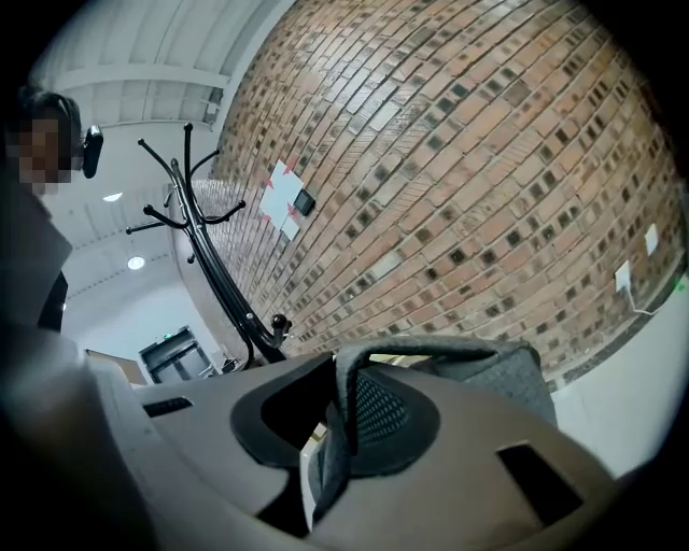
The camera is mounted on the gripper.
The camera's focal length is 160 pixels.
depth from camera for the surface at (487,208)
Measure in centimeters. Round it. 35 cm
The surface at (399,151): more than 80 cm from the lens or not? no
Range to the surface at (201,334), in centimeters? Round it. 346 cm
